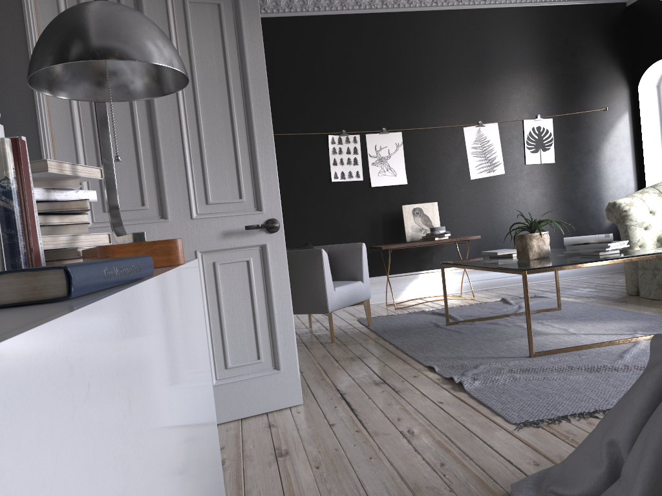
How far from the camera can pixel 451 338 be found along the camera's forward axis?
4.46m

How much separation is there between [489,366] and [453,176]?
4.12 metres

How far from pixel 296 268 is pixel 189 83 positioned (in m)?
2.25

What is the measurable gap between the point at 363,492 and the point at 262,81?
209cm

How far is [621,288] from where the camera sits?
6150mm

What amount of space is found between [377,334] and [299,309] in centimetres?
71

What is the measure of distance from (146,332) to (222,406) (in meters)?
2.43

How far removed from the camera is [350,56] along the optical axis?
273 inches

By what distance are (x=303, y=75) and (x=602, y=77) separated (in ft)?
12.9

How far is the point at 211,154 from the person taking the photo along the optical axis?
9.66 ft

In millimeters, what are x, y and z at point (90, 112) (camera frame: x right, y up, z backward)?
(-1135, 693, -2702)

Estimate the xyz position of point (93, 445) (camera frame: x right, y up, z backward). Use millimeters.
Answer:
(-155, -122, -374)

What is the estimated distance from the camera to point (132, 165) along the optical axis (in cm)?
278

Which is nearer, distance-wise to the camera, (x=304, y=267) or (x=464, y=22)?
(x=304, y=267)

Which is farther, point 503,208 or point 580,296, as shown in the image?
point 503,208

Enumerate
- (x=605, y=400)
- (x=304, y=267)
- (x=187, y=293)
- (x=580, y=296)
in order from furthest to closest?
(x=580, y=296) > (x=304, y=267) > (x=605, y=400) > (x=187, y=293)

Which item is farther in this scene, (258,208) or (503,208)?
(503,208)

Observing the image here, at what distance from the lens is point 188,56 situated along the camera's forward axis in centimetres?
289

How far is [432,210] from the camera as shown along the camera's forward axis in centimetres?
684

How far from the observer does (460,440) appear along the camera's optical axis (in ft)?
7.87

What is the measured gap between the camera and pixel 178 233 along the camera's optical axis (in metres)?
2.85

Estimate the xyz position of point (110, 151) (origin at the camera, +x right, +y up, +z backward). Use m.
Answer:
(-0.53, 0.26, -1.39)

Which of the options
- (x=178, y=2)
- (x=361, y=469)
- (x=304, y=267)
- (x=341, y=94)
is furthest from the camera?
(x=341, y=94)
